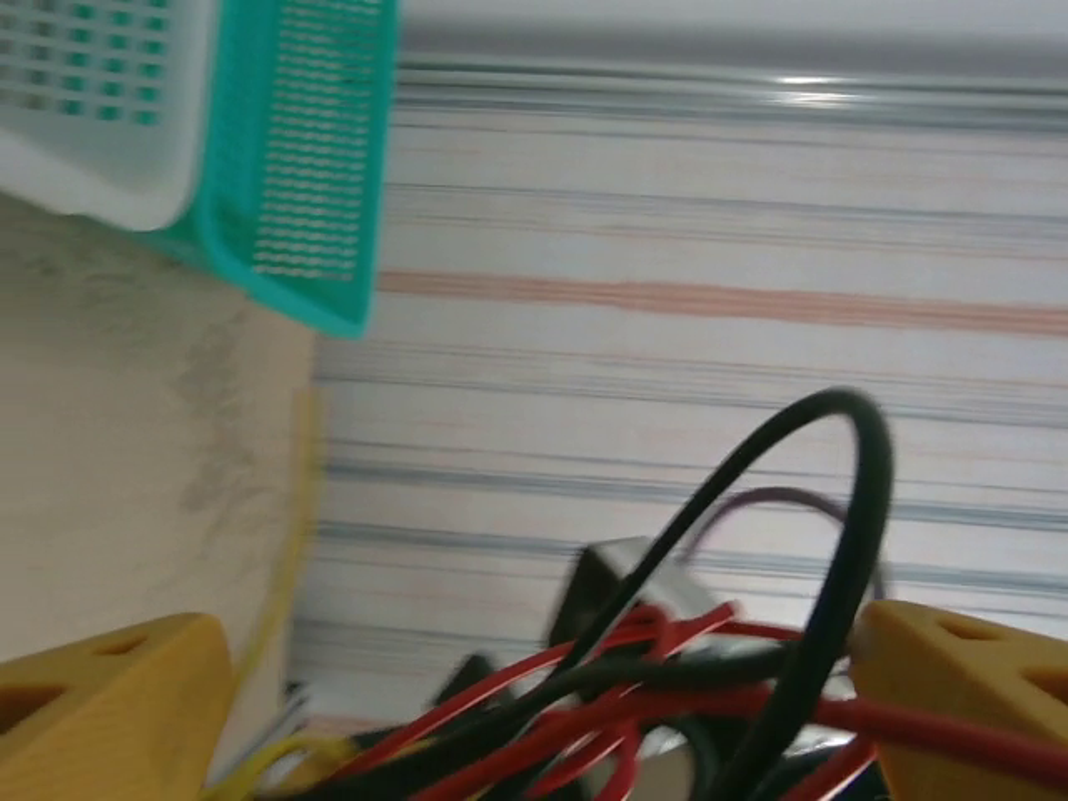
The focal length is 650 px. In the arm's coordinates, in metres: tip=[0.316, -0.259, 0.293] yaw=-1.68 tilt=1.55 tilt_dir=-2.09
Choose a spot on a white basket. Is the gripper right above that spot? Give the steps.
White basket: at (105, 79)
Spot straight below the gripper: left of the picture
Gap right in the picture: about 0.232 m
Gap up in the picture: about -0.024 m
Picture right, in the arm's axes = (cos(yaw), sin(yaw)) = (cos(-1.68), sin(-1.68)) = (-0.109, -0.994)
Picture up, in the arm's axes = (-sin(yaw), cos(yaw)) = (0.994, -0.109)
Move = gap right * picture right + gap up * picture up = 0.232 * (-0.109, -0.994) + (-0.024) * (0.994, -0.109) = (-0.049, -0.228) m
New position = tip + move = (0.316, -0.259) + (-0.049, -0.228) = (0.267, -0.487) m
Distance to move = sqrt((-0.049)^2 + (-0.228)^2) = 0.233 m
Lined up (within 0.02 m)? 0.233 >= 0.02, so no
